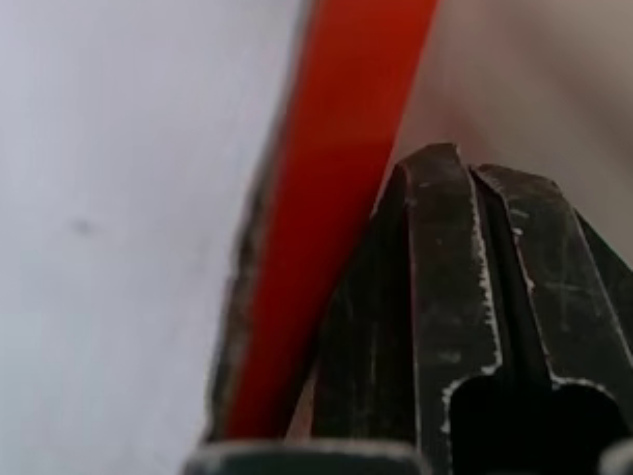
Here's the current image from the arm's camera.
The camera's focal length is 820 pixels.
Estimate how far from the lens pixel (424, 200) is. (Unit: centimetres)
7.5cm.

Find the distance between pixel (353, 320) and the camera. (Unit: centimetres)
6.8cm.

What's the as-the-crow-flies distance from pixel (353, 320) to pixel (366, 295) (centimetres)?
0.3cm.

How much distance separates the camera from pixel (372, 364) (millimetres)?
64mm.

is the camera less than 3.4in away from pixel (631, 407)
Yes.

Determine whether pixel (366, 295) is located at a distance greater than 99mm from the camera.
No.

